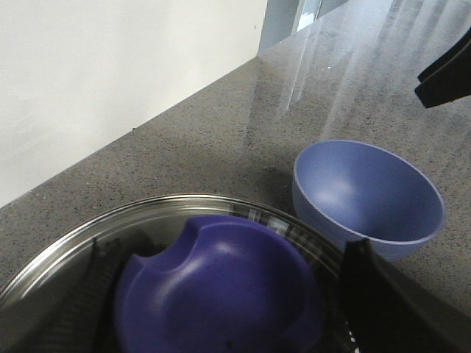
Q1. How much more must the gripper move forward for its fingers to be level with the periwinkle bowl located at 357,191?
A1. roughly 28.2 centimeters

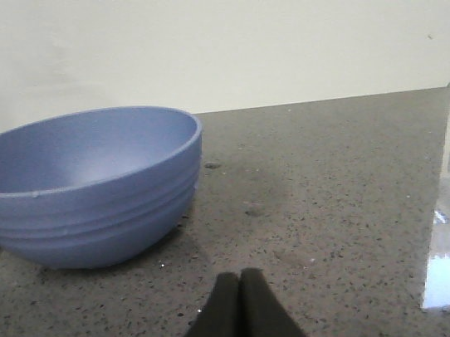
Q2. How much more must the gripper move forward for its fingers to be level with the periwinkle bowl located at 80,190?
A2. roughly 7.9 centimeters

